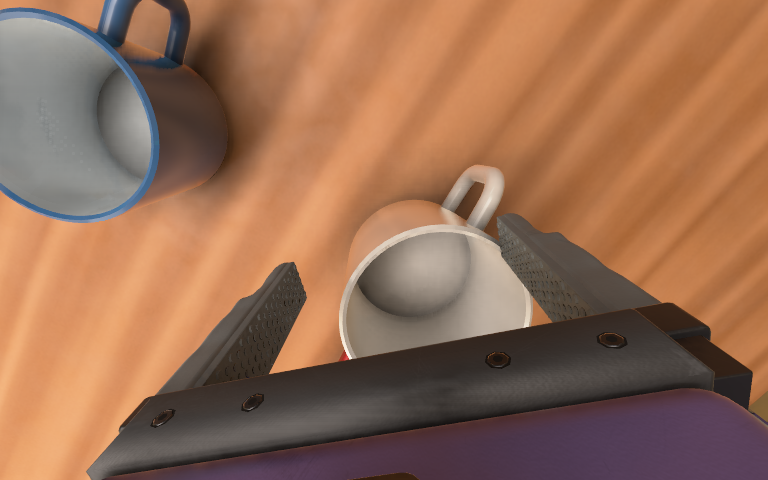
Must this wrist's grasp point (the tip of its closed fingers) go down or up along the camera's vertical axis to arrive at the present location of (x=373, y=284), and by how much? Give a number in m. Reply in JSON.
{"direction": "down", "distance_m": 0.027}

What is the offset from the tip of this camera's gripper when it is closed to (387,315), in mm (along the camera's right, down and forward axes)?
(-4, 53, 101)

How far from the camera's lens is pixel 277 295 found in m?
0.158

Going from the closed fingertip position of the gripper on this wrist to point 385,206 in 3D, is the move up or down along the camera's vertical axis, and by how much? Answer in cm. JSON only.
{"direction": "up", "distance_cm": 3.7}

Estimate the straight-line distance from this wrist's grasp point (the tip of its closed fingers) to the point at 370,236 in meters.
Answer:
0.030

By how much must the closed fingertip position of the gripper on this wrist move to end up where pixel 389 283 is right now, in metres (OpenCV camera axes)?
(-0.002, 0.026, 0.098)

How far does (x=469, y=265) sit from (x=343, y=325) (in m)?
0.138

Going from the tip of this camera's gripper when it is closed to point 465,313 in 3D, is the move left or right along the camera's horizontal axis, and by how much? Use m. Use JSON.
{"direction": "right", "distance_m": 0.057}

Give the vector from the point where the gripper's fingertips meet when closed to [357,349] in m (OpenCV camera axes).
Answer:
(-0.023, 0.055, 0.016)

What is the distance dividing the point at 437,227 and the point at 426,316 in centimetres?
13.7

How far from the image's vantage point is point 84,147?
0.761 ft

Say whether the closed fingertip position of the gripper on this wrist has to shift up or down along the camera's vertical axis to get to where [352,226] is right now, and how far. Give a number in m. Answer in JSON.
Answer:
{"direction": "up", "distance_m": 0.022}

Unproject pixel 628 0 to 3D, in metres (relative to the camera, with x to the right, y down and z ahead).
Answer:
(0.168, -0.164, 0.232)

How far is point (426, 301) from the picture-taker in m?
0.290

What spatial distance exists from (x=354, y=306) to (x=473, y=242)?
4.04 inches

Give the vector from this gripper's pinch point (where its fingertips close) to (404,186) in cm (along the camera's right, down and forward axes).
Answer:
(0.9, -5.3, 8.4)

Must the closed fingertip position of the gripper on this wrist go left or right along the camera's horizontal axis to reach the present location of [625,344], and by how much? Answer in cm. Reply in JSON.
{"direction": "right", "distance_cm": 3.6}

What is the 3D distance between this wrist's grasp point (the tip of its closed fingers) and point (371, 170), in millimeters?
104

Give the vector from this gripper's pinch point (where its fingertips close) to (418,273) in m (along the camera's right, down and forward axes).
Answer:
(0.022, 0.017, 0.098)

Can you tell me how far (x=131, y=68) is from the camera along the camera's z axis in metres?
0.160
